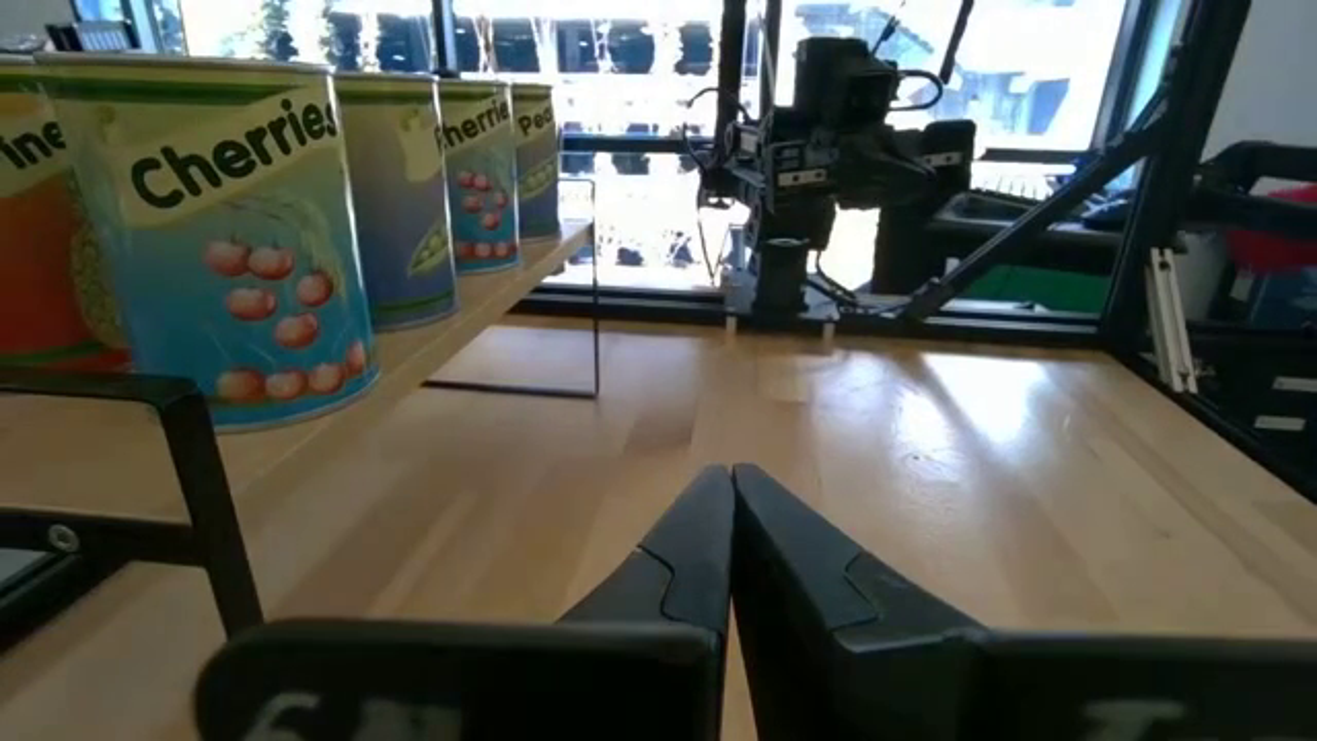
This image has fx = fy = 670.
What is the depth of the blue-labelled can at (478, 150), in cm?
33.9
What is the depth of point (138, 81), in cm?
15.4
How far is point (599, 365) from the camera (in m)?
0.65
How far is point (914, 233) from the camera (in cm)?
108.6
